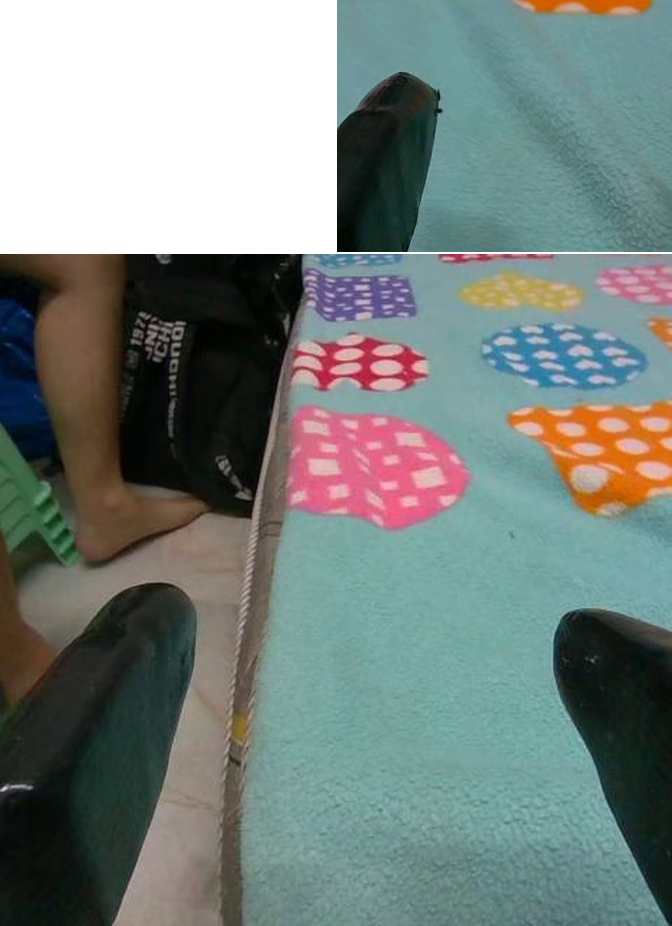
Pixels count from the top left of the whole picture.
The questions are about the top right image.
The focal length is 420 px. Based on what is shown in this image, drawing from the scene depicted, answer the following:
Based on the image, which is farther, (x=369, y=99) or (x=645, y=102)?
(x=645, y=102)

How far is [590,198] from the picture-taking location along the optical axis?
0.440 ft

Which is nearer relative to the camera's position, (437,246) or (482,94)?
(437,246)

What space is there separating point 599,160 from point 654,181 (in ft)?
0.060

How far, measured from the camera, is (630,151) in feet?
0.471

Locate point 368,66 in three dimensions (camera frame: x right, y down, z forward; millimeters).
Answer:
(-62, -28, 199)

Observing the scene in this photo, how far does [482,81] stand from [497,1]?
0.195 feet

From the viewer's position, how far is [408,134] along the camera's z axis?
3.11 inches

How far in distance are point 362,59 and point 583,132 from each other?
0.113 meters

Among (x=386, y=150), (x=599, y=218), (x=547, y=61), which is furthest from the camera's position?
(x=547, y=61)

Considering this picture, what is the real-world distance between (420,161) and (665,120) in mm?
97

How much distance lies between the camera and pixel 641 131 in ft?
0.488

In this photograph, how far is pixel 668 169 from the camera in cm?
13.8

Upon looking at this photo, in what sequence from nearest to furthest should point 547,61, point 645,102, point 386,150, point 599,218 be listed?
1. point 386,150
2. point 599,218
3. point 645,102
4. point 547,61

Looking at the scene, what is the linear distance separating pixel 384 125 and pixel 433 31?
0.474 feet

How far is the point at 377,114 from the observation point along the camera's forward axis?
77 millimetres

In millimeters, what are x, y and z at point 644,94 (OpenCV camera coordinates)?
(54, -12, 161)

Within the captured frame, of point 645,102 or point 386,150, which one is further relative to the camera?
point 645,102

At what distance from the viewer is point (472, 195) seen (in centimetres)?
14.3

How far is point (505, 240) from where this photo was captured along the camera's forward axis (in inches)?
5.18

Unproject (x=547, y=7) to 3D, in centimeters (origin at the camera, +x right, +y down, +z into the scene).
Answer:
(2.2, -6.0, 21.3)

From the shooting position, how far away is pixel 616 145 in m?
0.146
